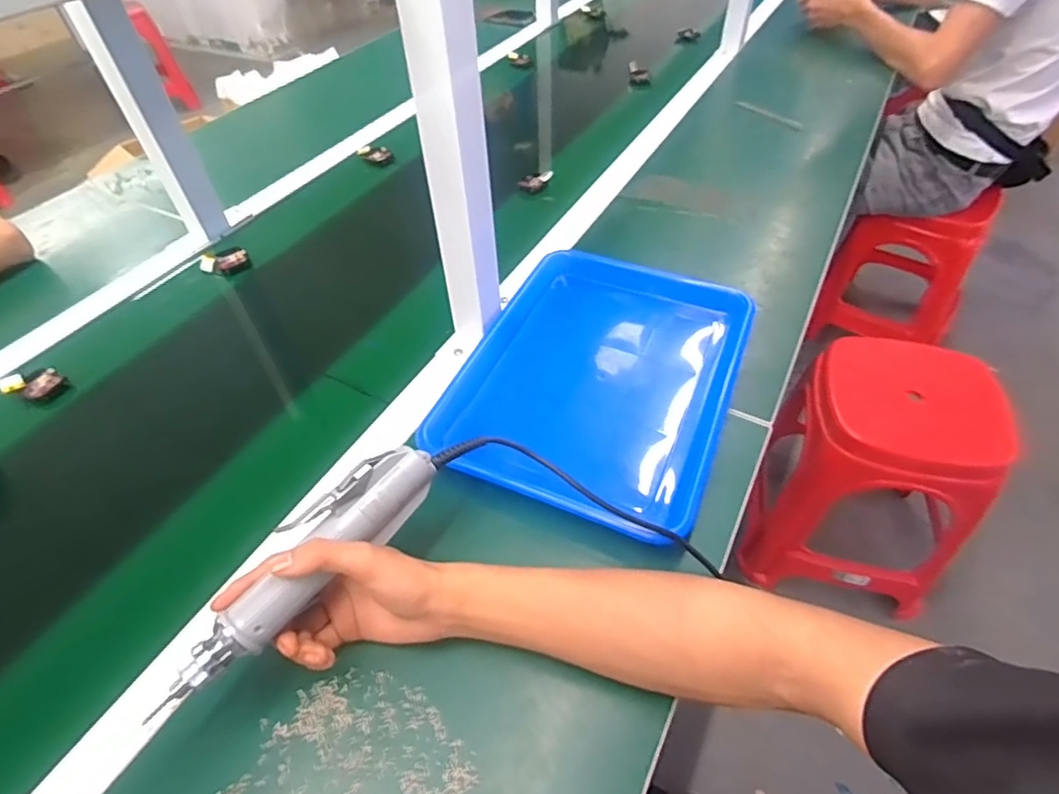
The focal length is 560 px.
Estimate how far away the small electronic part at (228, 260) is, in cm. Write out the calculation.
Edge pixels: (199, 268), (250, 258)
Actual span across the line of sight: about 6.8 cm
Apparent span = sqrt((250 - 199)^2 + (268 - 258)^2) = 52 px
Depth = focal length * actual span / apparent span = 560 * 6.8 / 52 = 73.2 cm
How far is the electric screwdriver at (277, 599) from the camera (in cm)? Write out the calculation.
Edge pixels: (145, 719), (437, 469)
Actual span across the line of sight: about 24.7 cm
Apparent span = sqrt((437 - 145)^2 + (719 - 469)^2) = 384 px
Depth = focal length * actual span / apparent span = 560 * 24.7 / 384 = 36.0 cm
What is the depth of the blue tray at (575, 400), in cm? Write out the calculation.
Edge pixels: (429, 412), (704, 496)
Actual span across the line of sight: about 29.2 cm
Apparent span = sqrt((704 - 429)^2 + (496 - 412)^2) = 288 px
Depth = focal length * actual span / apparent span = 560 * 29.2 / 288 = 56.8 cm
